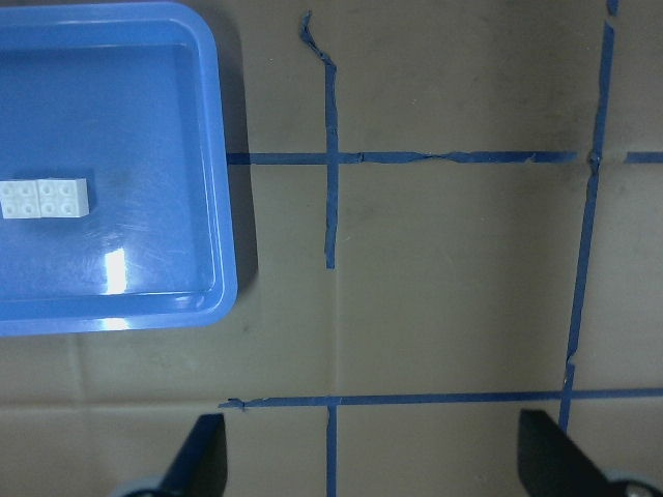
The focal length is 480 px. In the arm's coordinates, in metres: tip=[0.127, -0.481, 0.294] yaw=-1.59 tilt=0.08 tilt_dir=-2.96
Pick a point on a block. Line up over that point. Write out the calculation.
Block: pixel (19, 197)
Spot straight below the gripper: (342, 257)
Offset right in the image ~ -0.273 m
Offset up in the image ~ 0.064 m
Image right, in the arm's axes = (cos(yaw), sin(yaw)) = (cos(-1.59), sin(-1.59)) = (-0.019, -1.000)
Image up, in the arm's axes = (-sin(yaw), cos(yaw)) = (1.000, -0.019)
Move = offset right * image right + offset up * image up = -0.273 * (-0.019, -1.000) + 0.064 * (1.000, -0.019) = (0.069, 0.272) m
Goal = tip + move = (0.127, -0.481) + (0.069, 0.272) = (0.196, -0.209) m
Length of the move = sqrt(0.069**2 + 0.272**2) = 0.281 m
Lined up already (within 0.02 m)? 0.281 >= 0.02, so no
